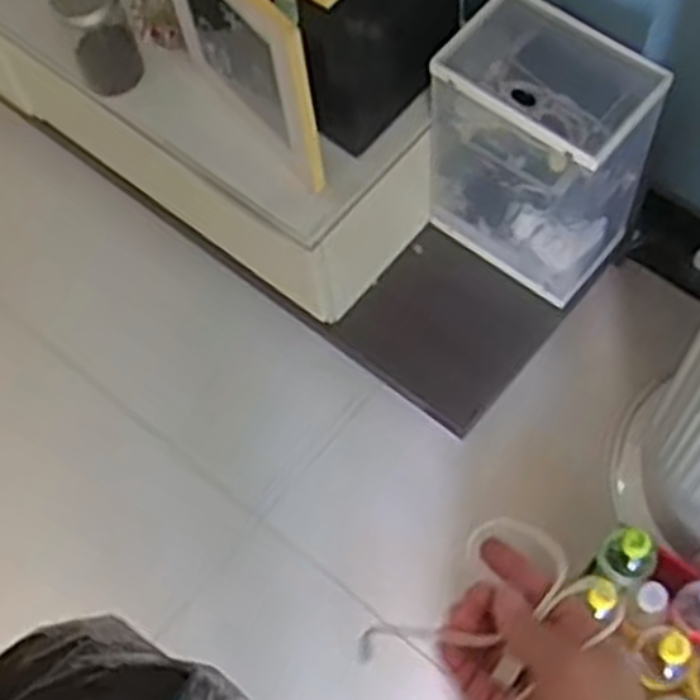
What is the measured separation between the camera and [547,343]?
140.0 cm

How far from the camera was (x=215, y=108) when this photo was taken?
128.8 cm

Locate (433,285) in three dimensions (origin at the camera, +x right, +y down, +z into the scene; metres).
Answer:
(0.118, -0.090, 1.426)

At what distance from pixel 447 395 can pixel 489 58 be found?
1.450ft

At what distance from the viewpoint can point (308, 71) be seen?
1096 millimetres

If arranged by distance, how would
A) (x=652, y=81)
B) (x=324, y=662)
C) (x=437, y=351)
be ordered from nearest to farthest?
(x=652, y=81) → (x=324, y=662) → (x=437, y=351)

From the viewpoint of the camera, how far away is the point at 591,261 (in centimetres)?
137.8

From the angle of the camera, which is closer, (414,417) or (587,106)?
(587,106)

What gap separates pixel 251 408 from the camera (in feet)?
4.80

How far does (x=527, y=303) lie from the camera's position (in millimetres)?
1413

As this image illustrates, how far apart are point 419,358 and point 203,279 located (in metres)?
0.37

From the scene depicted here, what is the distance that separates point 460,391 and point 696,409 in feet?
1.18

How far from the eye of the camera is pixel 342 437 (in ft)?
4.55

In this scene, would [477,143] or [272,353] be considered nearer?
[477,143]

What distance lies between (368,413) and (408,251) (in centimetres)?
23.7

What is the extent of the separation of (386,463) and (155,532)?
14.04 inches

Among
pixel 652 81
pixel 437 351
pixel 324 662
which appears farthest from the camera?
pixel 437 351

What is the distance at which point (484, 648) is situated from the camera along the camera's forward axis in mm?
487

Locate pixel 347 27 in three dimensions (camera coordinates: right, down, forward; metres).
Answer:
(-0.003, -0.348, 1.112)

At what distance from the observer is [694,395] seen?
1105 mm

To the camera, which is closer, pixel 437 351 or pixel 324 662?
pixel 324 662

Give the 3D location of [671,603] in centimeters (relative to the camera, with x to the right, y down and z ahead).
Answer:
(37.6, 29.6, 115.9)

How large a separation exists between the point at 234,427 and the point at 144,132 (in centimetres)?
42.7
